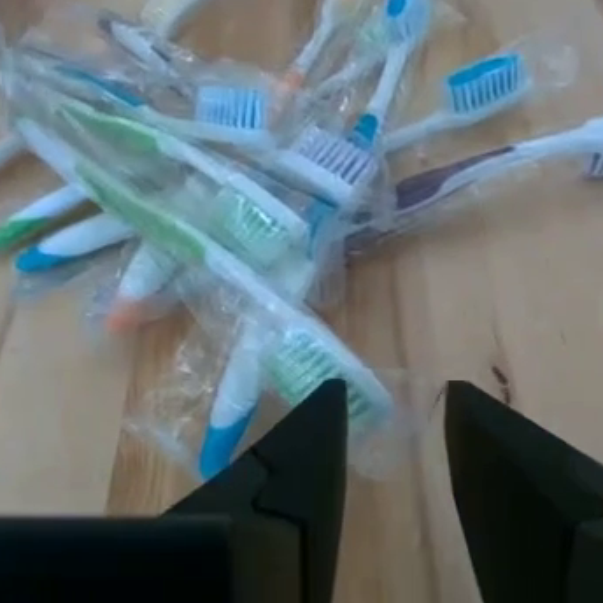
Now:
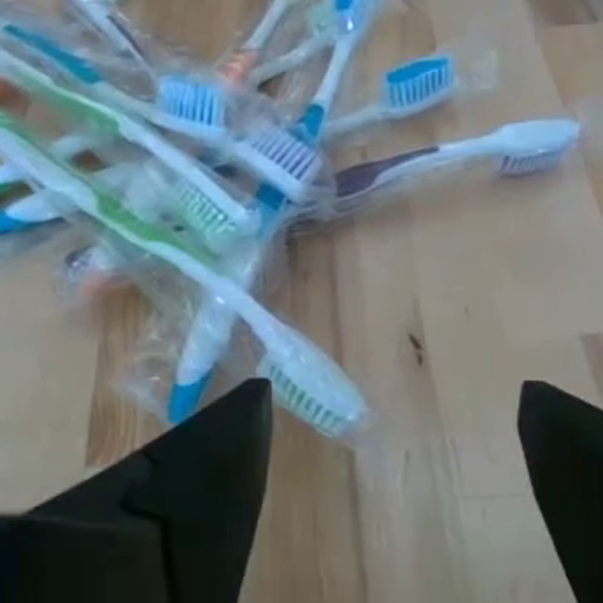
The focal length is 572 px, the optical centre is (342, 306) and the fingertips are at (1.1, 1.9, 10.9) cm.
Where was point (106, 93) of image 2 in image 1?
[147, 115]
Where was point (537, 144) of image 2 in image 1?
out of view
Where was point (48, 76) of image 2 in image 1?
[90, 105]
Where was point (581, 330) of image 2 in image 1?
out of view
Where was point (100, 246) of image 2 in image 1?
[132, 271]
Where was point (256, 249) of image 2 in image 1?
[310, 261]
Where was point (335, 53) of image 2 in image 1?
[389, 60]
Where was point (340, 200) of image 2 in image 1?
[401, 213]
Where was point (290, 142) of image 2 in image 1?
[339, 145]
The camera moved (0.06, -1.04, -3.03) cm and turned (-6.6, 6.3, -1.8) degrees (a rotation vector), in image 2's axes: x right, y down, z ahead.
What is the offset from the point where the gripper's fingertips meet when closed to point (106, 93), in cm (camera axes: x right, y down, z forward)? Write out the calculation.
Same point in image 1: (147, 115)
Lens distortion: small
With the camera's turn undone = (147, 115) rotated by (6.6, -6.3, 1.8) degrees = (70, 20)
Parallax in y = 20 - 93 = -73 px
Pixels from centre = 20 - 306 = -286 px
Depth = (focal length * move down - pixels from centre * move ahead) / parallax = (572 * (-1.04) - (-286) * (-3.03)) / (-73) = (-594.88 - 866.58) / (-73) = -1461.46 / (-73) = 20.0 cm
Right of the camera = (x - centre x) * depth / focal length = (106 - 342) * 20.0 / 572 = -8.3 cm
Down from the camera = (y - centre y) * depth / focal length = (93 - 306) * 20.0 / 572 = -7.4 cm
From the fingertips = (right, down, depth) - fingertips = (-8.3, -7.4, 20.0) - (1.1, 1.9, 10.9) = (-9.4, -9.3, 9.1) cm
Between the fingers? no
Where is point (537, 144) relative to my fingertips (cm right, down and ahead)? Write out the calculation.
Same point in image 1: out of view, so can't triangulate
Depth by eye: about 20.1 cm
Right of the camera = (x - centre x) * depth / focal length = (537 - 342) * 20.1 / 572 = 6.9 cm
Down from the camera = (y - centre y) * depth / focal length = (144 - 306) * 20.1 / 572 = -5.7 cm
From the fingertips = (right, down, depth) - fingertips = (6.9, -5.7, 20.1) - (1.1, 1.9, 10.9) = (5.8, -7.6, 9.2) cm
Between the fingers? no
